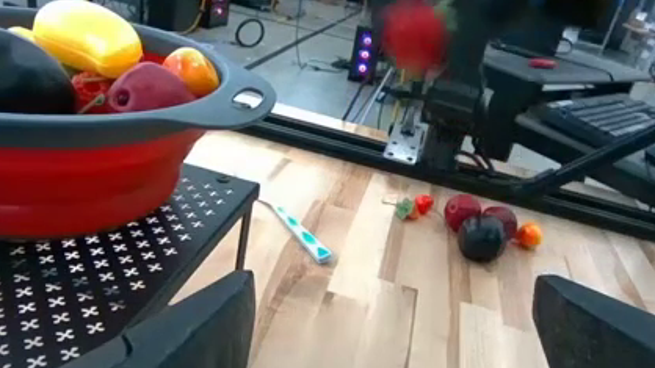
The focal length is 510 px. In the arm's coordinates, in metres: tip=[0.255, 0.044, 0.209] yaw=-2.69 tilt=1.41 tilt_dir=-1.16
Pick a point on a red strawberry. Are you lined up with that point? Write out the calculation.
Red strawberry: at (412, 33)
Spot straight below the gripper: below the image
Offset right in the image ~ 0.012 m
Offset up in the image ~ 0.146 m
Image right, in the arm's axes = (cos(yaw), sin(yaw)) = (cos(-2.69), sin(-2.69)) = (-0.900, -0.436)
Image up, in the arm's axes = (-sin(yaw), cos(yaw)) = (0.436, -0.900)
Move = offset right * image right + offset up * image up = 0.012 * (-0.900, -0.436) + 0.146 * (0.436, -0.900) = (0.053, -0.137) m
Target = tip + move = (0.255, 0.044) + (0.053, -0.137) = (0.308, -0.093) m
Distance to move = sqrt(0.053**2 + (-0.137)**2) = 0.147 m
Lined up (within 0.02 m)? 0.147 >= 0.02, so no
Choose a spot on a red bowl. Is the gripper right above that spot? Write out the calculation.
Red bowl: at (18, 154)
Spot straight below the gripper: below the image
Offset right in the image ~ -0.131 m
Offset up in the image ~ 0.086 m
Image right, in the arm's axes = (cos(yaw), sin(yaw)) = (cos(-2.69), sin(-2.69)) = (-0.900, -0.436)
Image up, in the arm's axes = (-sin(yaw), cos(yaw)) = (0.436, -0.900)
Move = offset right * image right + offset up * image up = -0.131 * (-0.900, -0.436) + 0.086 * (0.436, -0.900) = (0.155, -0.020) m
Target = tip + move = (0.255, 0.044) + (0.155, -0.020) = (0.410, 0.024) m
Distance to move = sqrt(0.155**2 + (-0.020)**2) = 0.156 m
Lined up (within 0.02 m)? 0.156 >= 0.02, so no
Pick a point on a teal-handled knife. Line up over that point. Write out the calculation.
Teal-handled knife: at (300, 232)
Spot straight below the gripper: below the image
Offset right in the image ~ -0.021 m
Offset up in the image ~ 0.294 m
Image right, in the arm's axes = (cos(yaw), sin(yaw)) = (cos(-2.69), sin(-2.69)) = (-0.900, -0.436)
Image up, in the arm's axes = (-sin(yaw), cos(yaw)) = (0.436, -0.900)
Move = offset right * image right + offset up * image up = -0.021 * (-0.900, -0.436) + 0.294 * (0.436, -0.900) = (0.147, -0.255) m
Target = tip + move = (0.255, 0.044) + (0.147, -0.255) = (0.402, -0.211) m
Distance to move = sqrt(0.147**2 + (-0.255)**2) = 0.294 m
Lined up before moving (within 0.02 m)? 0.294 >= 0.02, so no
